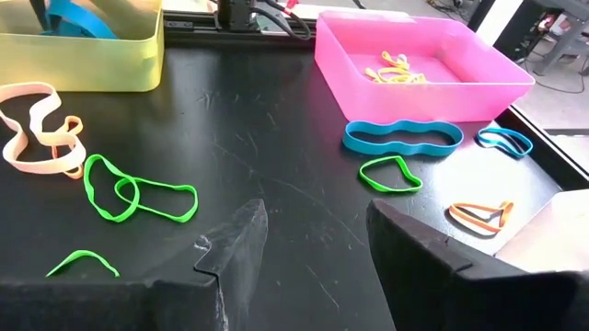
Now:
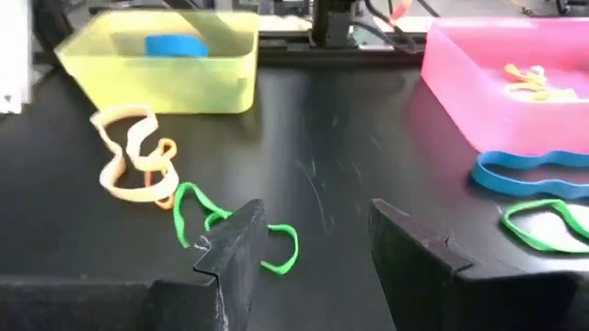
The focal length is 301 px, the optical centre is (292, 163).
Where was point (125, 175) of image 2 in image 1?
[29, 149]
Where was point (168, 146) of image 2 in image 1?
[75, 123]
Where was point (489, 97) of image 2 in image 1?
[353, 78]
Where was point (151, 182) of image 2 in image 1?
[58, 155]
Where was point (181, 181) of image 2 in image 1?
[89, 153]
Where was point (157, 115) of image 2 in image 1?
[60, 93]
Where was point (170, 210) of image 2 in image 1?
[80, 179]
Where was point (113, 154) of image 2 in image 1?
[15, 131]
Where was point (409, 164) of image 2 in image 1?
[296, 133]
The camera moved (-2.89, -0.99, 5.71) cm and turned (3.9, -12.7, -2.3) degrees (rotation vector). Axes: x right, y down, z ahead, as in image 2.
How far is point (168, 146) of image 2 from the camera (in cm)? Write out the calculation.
Match in image 1: (75, 123)
Lens distortion: small
Corrected for the turn = (75, 123) rotated by (-3.9, 12.7, 2.3) degrees = (166, 141)
Shift in y = 141 - 146 = -5 px, too small to triangulate
Depth by eye ~ 28.2 cm
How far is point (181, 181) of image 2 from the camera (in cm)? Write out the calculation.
Match in image 1: (89, 153)
Lens distortion: small
Corrected for the turn = (89, 153) rotated by (-3.9, 12.7, 2.3) degrees = (175, 168)
Shift in y = 168 - 181 = -13 px
Pixels from centre = 168 - 163 = 5 px
Depth = (focal length * move down - pixels from centre * move ahead) / shift = (301 * (-0.99) - 5 * 5.71) / (-13) = (-297.99 - 28.55) / (-13) = -326.54 / (-13) = 25.1 cm
